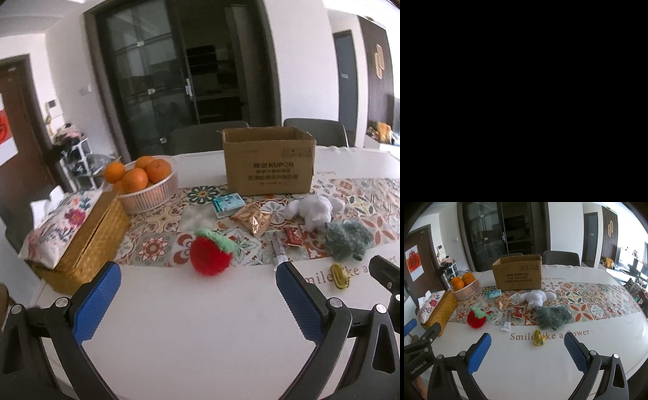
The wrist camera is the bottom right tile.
Q1. distance from camera to the red plush strawberry near column 476, row 319?
A1. 30.3 cm

Q2. Between the small yellow wrapper near column 538, row 338 and the white plush toy near column 536, row 297, which is nearer the lens?
A2. The small yellow wrapper

Q3. how far away is the surface at column 567, row 327 from the red candy near column 517, row 312
A3. 19.1 cm

Q4. Could you estimate how far the open cardboard box near column 517, row 274 is from the camera?
A4. 42.0 cm

Q5. For this image, is the camera closer to the fuzzy green plush near column 552, row 316 or not, when compared with the surface at column 584, row 302? Write 1 for yes and 0 for no.
A5. 1

